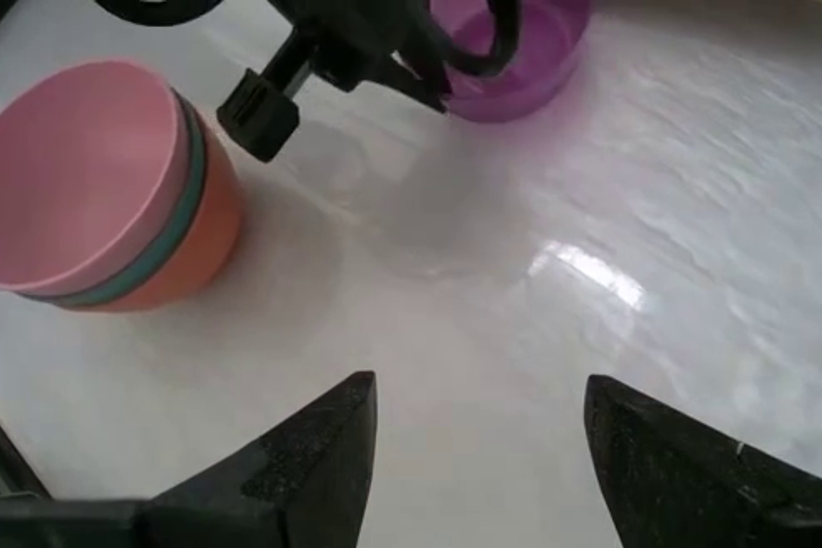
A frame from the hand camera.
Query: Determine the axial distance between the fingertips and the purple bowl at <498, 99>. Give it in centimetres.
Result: 25.3cm
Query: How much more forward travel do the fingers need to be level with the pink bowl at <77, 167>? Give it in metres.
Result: 0.254m
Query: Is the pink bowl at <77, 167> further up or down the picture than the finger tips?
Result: up
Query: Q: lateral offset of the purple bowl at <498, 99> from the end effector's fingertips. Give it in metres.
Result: 0.029m to the right
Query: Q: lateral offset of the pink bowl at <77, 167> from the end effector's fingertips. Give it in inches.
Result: 9.4in to the left
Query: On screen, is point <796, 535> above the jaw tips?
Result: no
